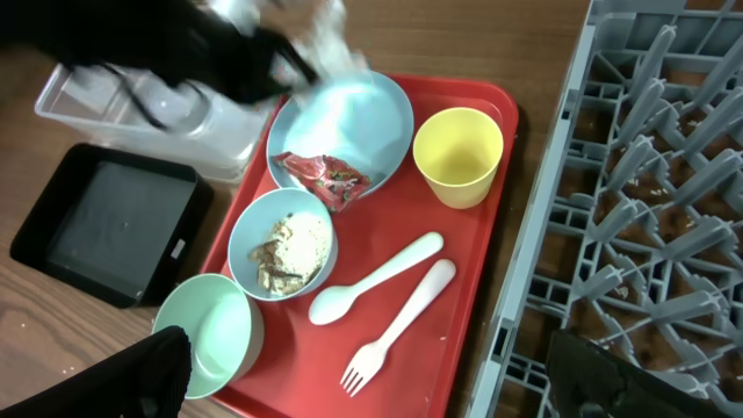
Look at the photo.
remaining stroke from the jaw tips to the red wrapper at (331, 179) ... 31 centimetres
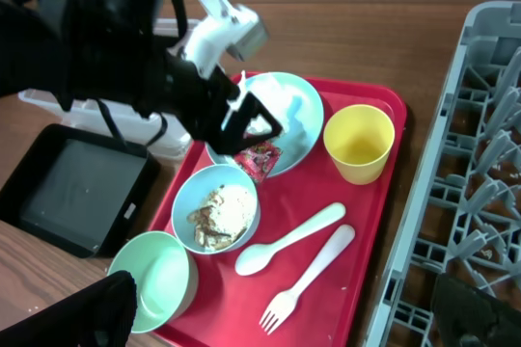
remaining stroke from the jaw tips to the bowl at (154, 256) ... 27 centimetres
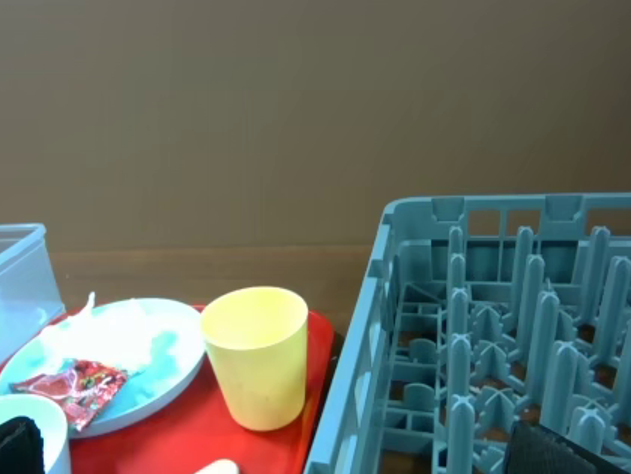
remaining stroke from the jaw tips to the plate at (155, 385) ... 26 centimetres
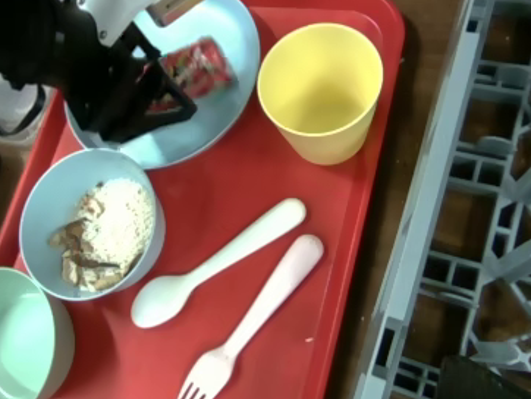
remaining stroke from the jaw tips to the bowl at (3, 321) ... 26 centimetres
